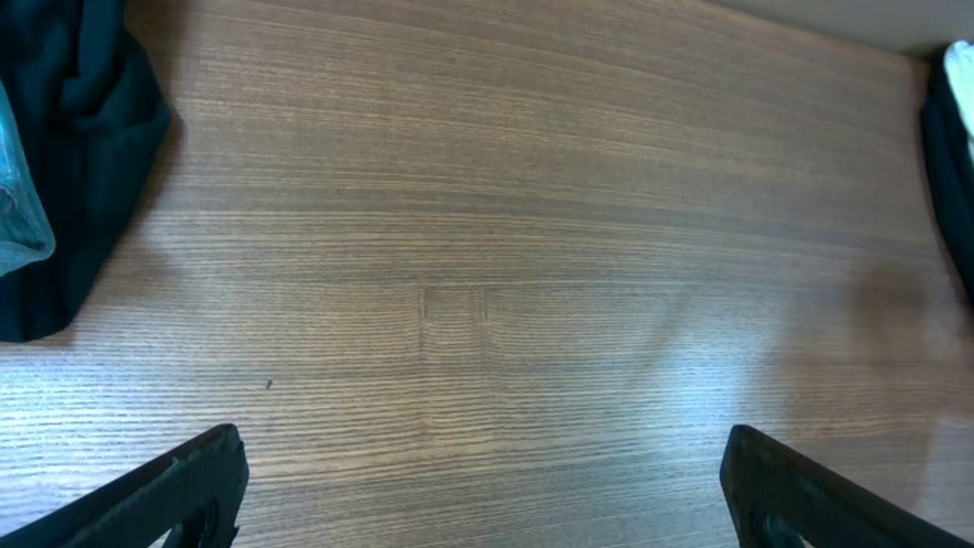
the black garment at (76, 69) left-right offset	193 mm left
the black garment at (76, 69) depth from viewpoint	230 mm
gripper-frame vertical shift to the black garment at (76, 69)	58 mm up
